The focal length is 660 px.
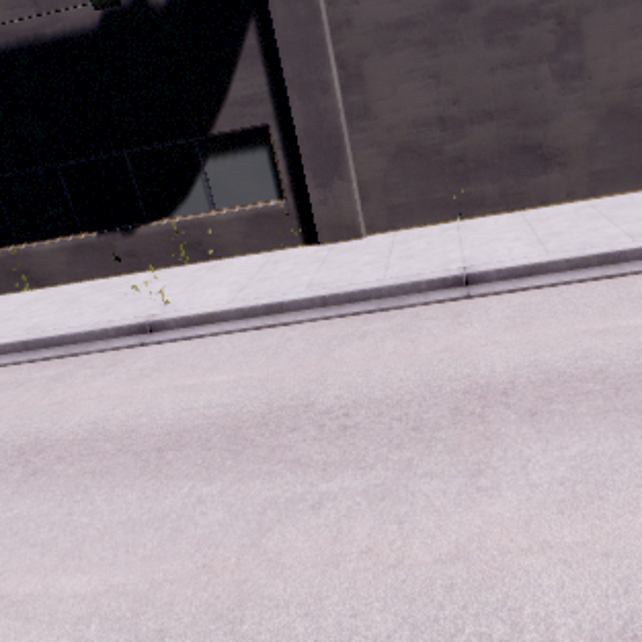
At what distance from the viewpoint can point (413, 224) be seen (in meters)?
13.5

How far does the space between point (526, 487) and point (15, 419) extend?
652 cm

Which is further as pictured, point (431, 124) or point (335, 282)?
point (431, 124)

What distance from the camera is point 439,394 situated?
6583 mm

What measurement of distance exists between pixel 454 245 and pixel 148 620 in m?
8.62

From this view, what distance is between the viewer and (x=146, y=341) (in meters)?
10.4

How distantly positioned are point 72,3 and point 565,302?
1058cm

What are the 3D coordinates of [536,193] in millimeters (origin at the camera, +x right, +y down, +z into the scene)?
(4258, -2436, 12901)

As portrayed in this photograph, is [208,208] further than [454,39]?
Yes

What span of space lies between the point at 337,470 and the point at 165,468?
179 cm

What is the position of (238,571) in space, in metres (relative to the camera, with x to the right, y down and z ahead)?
(-0.57, 1.79, 4.56)

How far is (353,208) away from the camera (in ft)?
43.7

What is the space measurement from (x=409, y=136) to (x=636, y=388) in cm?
832

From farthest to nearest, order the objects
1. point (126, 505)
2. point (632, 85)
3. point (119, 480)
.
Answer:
point (632, 85)
point (119, 480)
point (126, 505)

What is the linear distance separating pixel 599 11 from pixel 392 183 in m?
4.63

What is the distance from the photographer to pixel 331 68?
12589 millimetres

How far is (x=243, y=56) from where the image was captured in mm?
13007

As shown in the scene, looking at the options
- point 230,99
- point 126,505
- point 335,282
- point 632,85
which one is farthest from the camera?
point 230,99

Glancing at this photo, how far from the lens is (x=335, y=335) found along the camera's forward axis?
29.6 feet

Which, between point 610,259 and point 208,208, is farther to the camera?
point 208,208

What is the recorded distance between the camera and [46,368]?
10.3 metres

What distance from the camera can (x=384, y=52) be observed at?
41.3 ft
